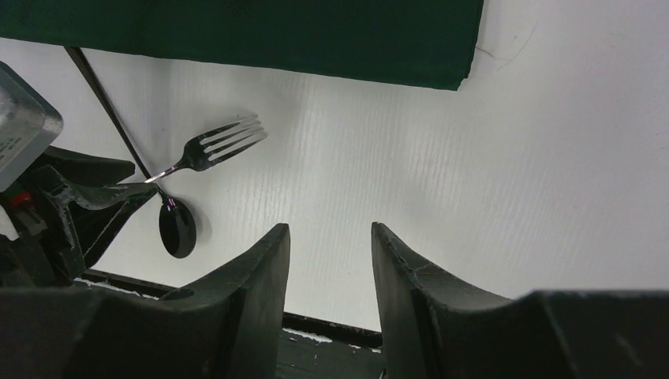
need to line the fingers up with the fork, which way, left or right? Answer: Easy: left.
On which side, left or right, of the fingers is the green cloth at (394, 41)? Answer: For the green cloth, it's right.
how far is the thin metal utensil at (177, 229) away from the gripper tips
No need to be exact. Answer: Roughly 20 centimeters.
